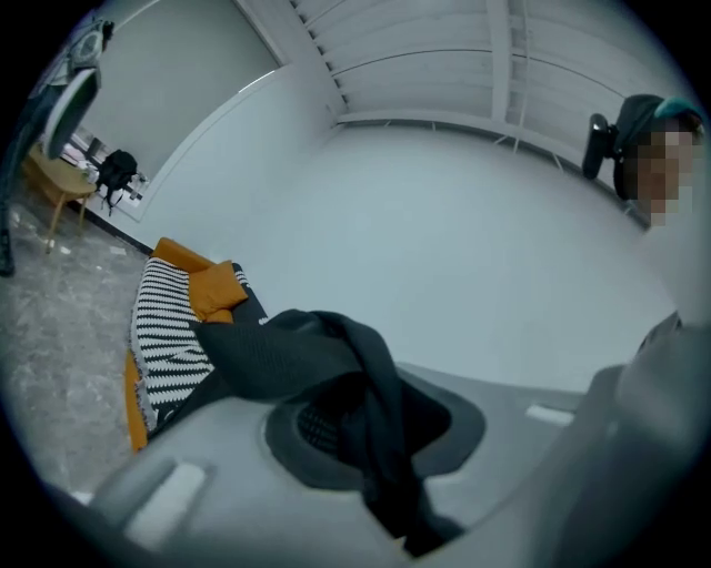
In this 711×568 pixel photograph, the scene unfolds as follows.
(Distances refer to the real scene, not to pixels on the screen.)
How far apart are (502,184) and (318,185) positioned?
147.7 cm

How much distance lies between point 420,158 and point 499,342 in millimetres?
1399

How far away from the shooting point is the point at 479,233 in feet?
2.523

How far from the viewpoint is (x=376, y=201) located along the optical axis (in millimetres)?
1086

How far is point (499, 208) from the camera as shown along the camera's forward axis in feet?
2.561

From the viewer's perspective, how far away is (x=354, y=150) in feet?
4.858

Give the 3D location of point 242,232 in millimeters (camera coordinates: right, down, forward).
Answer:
(-1280, -545, 1558)

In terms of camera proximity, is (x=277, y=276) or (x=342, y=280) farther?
(x=277, y=276)

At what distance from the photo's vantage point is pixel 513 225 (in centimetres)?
71.4

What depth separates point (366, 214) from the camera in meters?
1.064

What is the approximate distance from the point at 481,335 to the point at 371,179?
1275 millimetres

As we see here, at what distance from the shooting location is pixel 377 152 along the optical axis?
134.1 cm

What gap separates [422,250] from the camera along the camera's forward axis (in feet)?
2.762

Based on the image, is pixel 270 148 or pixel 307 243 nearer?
pixel 307 243

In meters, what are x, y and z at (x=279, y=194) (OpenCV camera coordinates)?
(-0.883, -0.954, 1.588)

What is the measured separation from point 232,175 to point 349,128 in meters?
1.614

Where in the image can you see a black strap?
(381, 402)

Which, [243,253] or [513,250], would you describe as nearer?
[513,250]
